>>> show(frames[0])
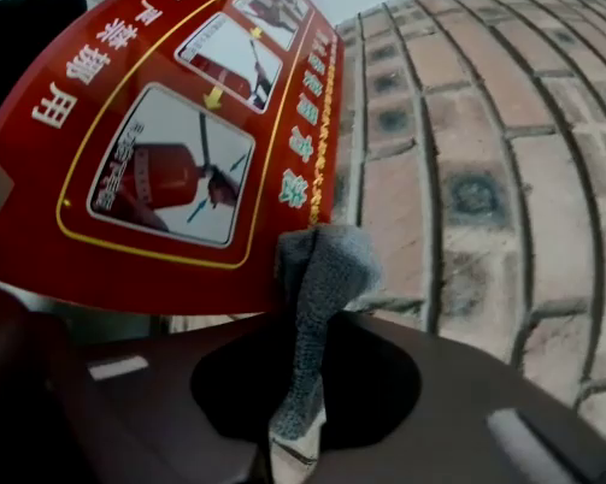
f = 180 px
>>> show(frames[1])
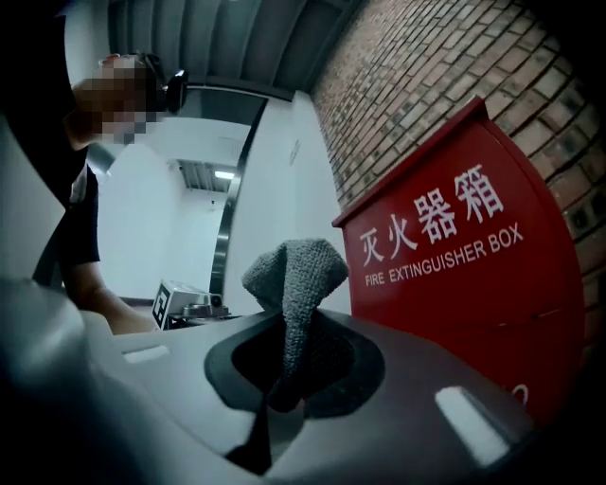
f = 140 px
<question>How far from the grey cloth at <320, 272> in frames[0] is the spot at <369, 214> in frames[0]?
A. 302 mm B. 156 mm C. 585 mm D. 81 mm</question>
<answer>D</answer>
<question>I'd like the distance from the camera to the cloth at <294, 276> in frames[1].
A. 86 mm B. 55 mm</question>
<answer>A</answer>
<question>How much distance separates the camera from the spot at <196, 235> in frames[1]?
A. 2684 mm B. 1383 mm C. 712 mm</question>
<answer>A</answer>
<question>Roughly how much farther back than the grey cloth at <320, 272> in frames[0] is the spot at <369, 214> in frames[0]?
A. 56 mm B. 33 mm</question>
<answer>A</answer>
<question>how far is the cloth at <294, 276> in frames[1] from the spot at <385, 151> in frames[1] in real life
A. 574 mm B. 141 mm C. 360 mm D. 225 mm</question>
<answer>A</answer>
